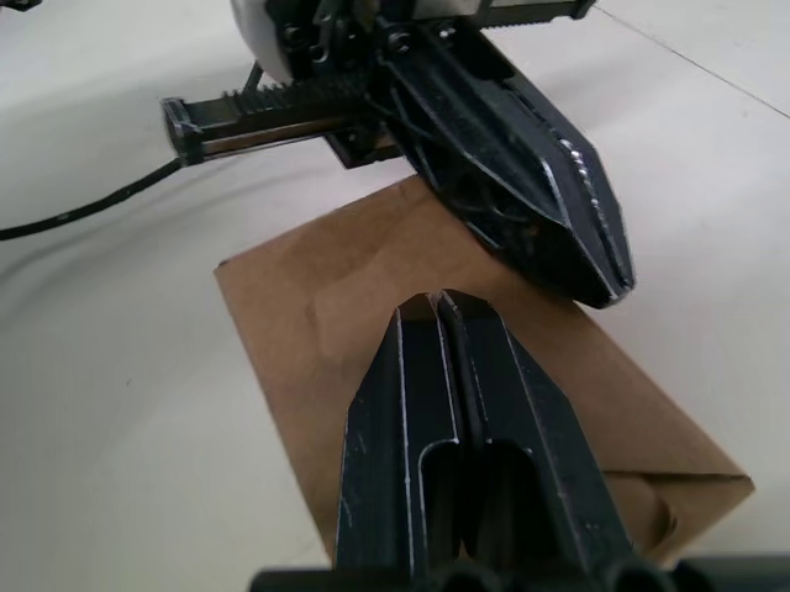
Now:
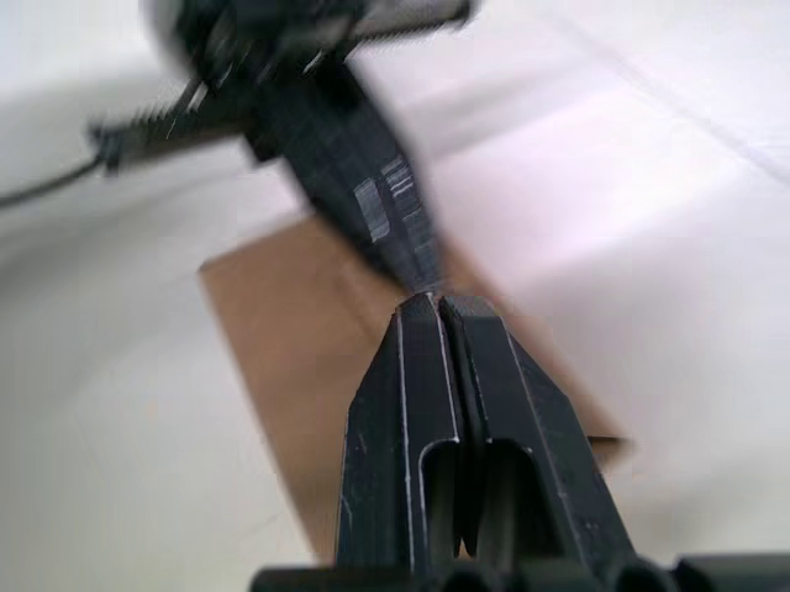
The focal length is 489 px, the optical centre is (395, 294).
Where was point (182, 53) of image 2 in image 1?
moved
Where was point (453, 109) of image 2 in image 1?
hidden
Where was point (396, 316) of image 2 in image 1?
on the gripper
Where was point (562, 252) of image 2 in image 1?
hidden
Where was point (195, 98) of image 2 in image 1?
moved
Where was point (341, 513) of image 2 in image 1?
on the gripper
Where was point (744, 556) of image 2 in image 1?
on the gripper
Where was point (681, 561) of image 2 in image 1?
on the gripper
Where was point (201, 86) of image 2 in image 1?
moved
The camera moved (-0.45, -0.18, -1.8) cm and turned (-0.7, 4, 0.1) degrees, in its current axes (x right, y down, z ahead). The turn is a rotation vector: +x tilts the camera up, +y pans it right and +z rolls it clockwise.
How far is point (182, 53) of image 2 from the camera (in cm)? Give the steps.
Match in image 1: it moved, so can't triangulate
Depth by eye ≈ 13.5 cm
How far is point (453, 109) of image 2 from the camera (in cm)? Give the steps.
Match in image 1: hidden, so can't triangulate
Depth by eye ≈ 26.1 cm
